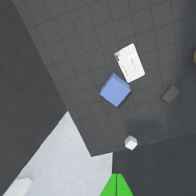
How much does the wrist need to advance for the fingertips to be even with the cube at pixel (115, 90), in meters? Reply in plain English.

Along the gripper's pointing direction, the cube at pixel (115, 90) lies ahead of the fingertips by 0.247 m.

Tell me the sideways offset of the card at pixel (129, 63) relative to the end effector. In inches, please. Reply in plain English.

Centering the tool tip on the card at pixel (129, 63) calls for a sideways translation of 1.3 in right.

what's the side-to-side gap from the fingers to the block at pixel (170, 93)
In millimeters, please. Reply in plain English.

The lateral offset of the block at pixel (170, 93) from the gripper fingertips is 149 mm right.

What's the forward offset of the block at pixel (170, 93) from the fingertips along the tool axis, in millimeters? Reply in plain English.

Counting only the direction the gripper points, the block at pixel (170, 93) is ahead of the jaw tips by 285 mm.

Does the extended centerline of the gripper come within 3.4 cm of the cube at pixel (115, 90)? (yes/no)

Yes

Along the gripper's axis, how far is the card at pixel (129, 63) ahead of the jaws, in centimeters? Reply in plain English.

The approach depth from the fingertips to the card at pixel (129, 63) is about 30.6 cm.

